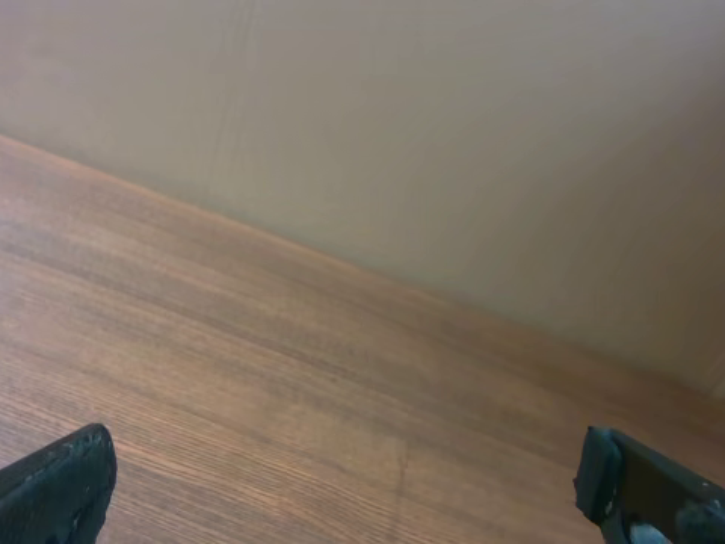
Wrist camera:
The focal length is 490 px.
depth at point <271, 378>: 0.387 m.
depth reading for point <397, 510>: 0.318 m.
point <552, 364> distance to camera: 0.576 m.
